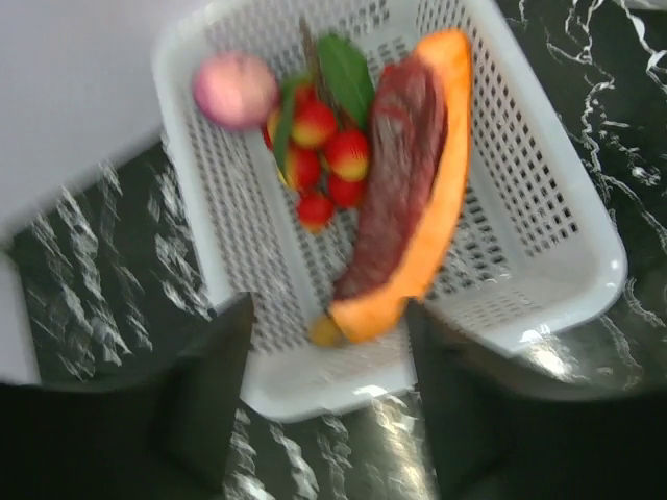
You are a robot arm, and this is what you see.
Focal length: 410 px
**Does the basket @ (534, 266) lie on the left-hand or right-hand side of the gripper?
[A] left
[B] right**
[B] right

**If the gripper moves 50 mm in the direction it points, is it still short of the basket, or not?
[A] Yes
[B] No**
[A] Yes

